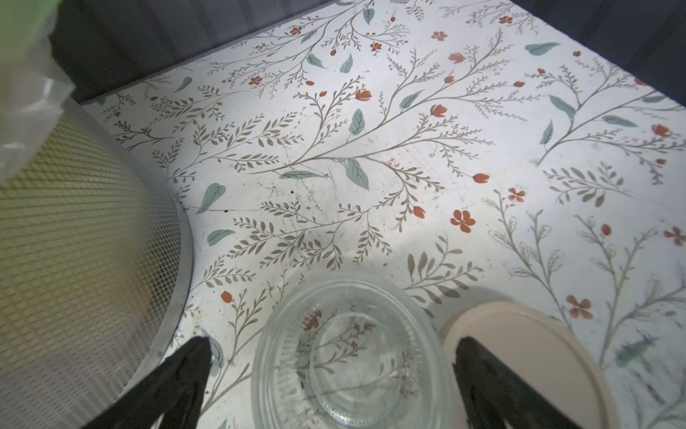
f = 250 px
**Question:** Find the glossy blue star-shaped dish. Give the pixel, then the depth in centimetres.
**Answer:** There isn't a glossy blue star-shaped dish in this view.

**Question:** What depth does the camera see pixel (259,5) at? Tell me briefly.
**Answer:** Depth: 32.9 cm.

**Question:** Point to the squat wide jar, then give the depth in centimetres.
**Answer:** (348,357), 15.9 cm

**Question:** How far does the camera sit from pixel (601,413)? Tell me briefly.
**Answer:** It's 13.0 cm away.

